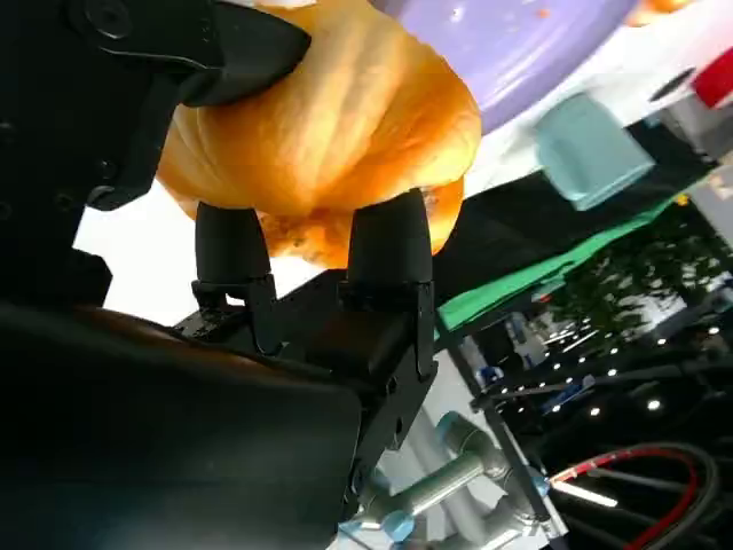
How far back from the lens is the surface at 163,235 (metres)? Tell me briefly.
Answer:
The surface at 163,235 sits about 0.293 m away.
What's the camera's distance to the surface at 165,221 (metres)? Tell me briefly.
Answer:
It's 0.281 m away.
Measure the straight-line distance from the surface at 165,221 to the surface at 163,235. Report lengths in metres. Tell me briefly.
Answer:
That's roughly 0.016 m.
